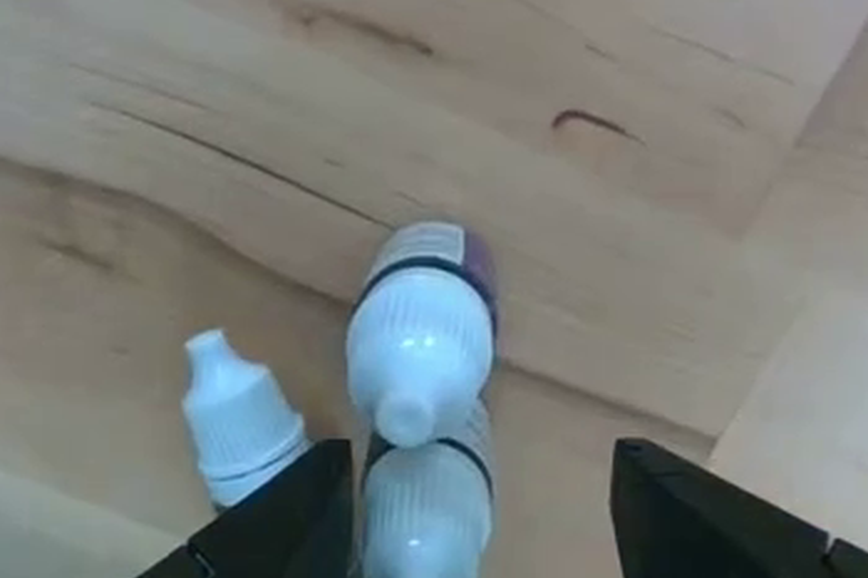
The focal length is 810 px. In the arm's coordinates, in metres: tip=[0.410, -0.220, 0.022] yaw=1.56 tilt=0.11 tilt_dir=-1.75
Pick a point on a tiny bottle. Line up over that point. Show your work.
Tiny bottle: pixel (246, 427)
Where the gripper would land: (499, 481)
Error right in the image ≈ -0.038 m
Error up in the image ≈ 0.003 m
Image right, in the arm's axes = (cos(yaw), sin(yaw)) = (cos(1.56), sin(1.56)) = (0.011, 1.000)
Image up, in the arm's axes = (-sin(yaw), cos(yaw)) = (-1.000, 0.011)
Move = error right * image right + error up * image up = -0.038 * (0.011, 1.000) + 0.003 * (-1.000, 0.011) = (-0.003, -0.038) m
Goal = tip + move = (0.410, -0.220) + (-0.003, -0.038) = (0.407, -0.258) m
Distance to move = sqrt((-0.003)^2 + (-0.038)^2) = 0.038 m
Lined up before moving (within 0.02 m)? 0.038 >= 0.02, so no
